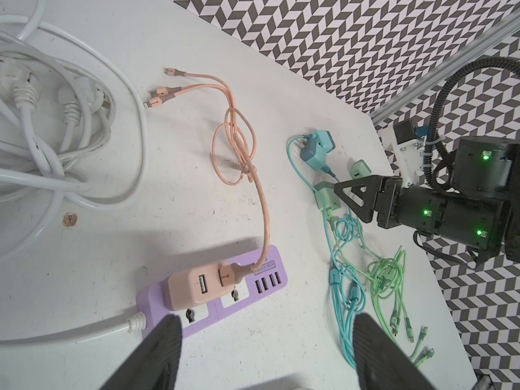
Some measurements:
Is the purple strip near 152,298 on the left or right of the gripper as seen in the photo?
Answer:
Hmm, left.
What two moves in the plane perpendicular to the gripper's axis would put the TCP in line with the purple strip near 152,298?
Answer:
It's 9.0cm to the left and 9.3cm down in the gripper's frame.
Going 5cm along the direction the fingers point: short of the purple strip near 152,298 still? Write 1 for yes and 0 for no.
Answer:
1
